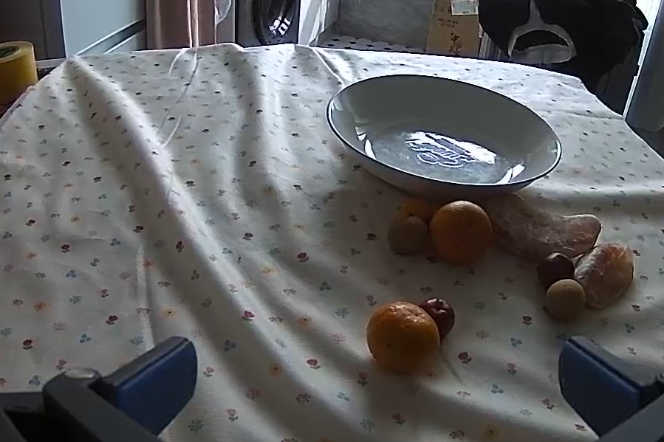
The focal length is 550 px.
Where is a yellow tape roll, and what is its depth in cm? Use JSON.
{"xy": [3, 69], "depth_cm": 49.4}
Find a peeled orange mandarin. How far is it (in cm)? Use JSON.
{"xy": [401, 332], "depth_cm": 28.5}
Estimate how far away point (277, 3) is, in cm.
203.2
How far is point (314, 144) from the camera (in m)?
0.49
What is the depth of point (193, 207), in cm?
39.4
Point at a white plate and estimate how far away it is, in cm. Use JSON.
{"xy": [430, 136], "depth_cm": 52.3}
